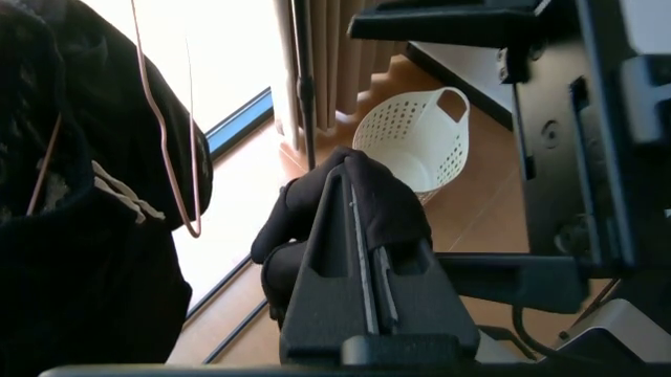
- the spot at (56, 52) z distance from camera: 0.371 m.
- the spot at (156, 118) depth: 0.579 m.
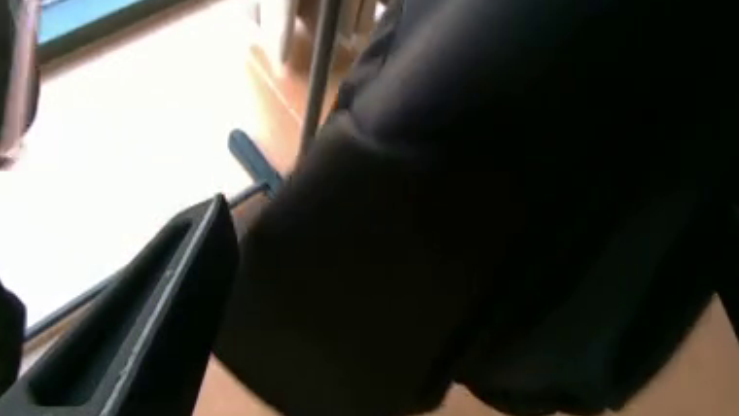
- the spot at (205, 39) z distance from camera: 1.425 m.
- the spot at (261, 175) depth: 1.297 m.
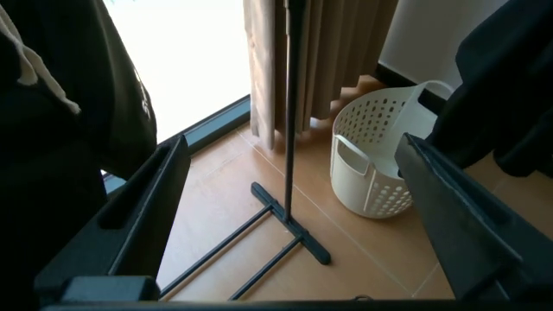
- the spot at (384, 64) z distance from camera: 1.559 m.
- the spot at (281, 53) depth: 0.957 m.
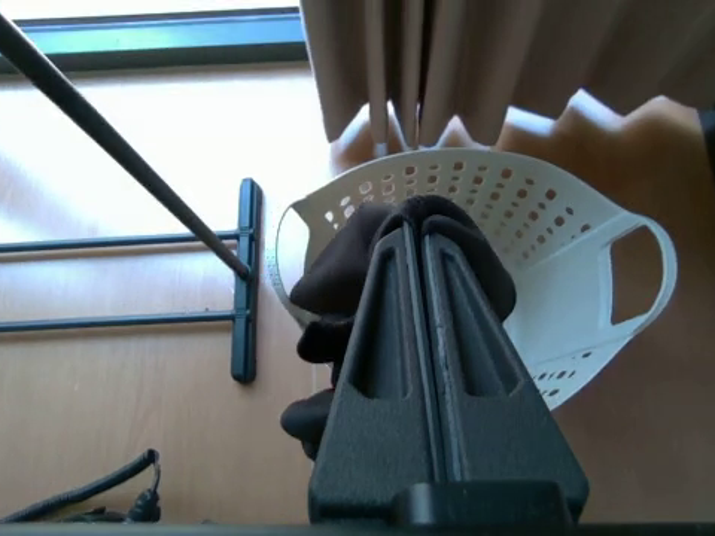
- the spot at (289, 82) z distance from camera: 1.133 m.
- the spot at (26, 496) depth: 0.893 m.
